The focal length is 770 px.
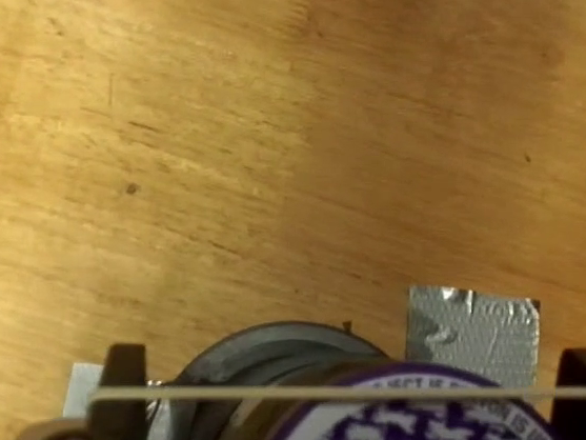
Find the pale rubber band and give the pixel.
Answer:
[268, 392]

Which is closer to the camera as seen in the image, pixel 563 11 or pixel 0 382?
pixel 0 382

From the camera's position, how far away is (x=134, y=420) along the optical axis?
0.402 feet

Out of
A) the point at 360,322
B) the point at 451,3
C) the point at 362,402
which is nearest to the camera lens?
the point at 362,402

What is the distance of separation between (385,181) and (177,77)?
0.087 m

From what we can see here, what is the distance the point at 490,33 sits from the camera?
1.028 ft

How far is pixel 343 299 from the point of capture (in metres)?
0.282

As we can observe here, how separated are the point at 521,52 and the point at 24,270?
205 mm

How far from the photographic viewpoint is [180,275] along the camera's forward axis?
0.274 metres

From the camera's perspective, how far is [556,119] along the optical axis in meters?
0.310

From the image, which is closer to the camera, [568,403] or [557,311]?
[568,403]

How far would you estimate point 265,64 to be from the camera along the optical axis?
0.970 ft

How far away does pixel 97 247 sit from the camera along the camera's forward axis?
0.271 meters

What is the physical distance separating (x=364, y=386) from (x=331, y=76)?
18.0 cm

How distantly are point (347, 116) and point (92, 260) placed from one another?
0.109 metres

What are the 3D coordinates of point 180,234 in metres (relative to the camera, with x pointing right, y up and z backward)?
(-0.041, -0.005, -0.277)

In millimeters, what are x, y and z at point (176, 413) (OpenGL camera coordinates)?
(-40, -67, -260)

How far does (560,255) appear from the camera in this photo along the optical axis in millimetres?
299
